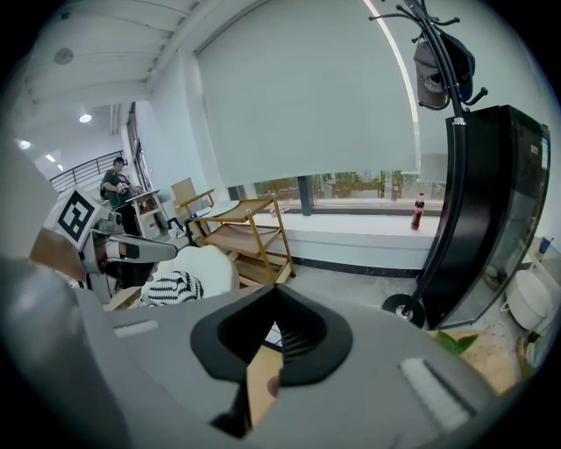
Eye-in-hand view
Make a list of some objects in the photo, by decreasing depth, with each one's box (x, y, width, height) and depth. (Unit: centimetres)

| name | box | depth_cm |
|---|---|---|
| wooden serving cart | [177, 190, 118, 96] | 80.7 |
| white chair | [141, 246, 98, 52] | 69.4 |
| black and white cloth | [141, 270, 62, 36] | 63.4 |

